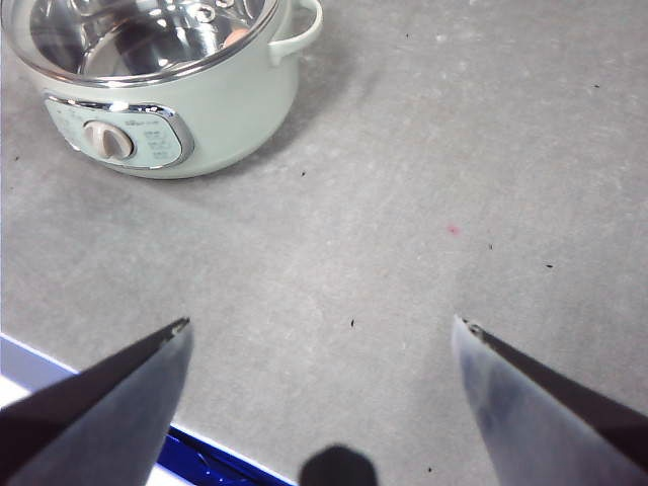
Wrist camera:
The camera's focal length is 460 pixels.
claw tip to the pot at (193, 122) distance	11.9 in
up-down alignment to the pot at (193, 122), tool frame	1.1 in up
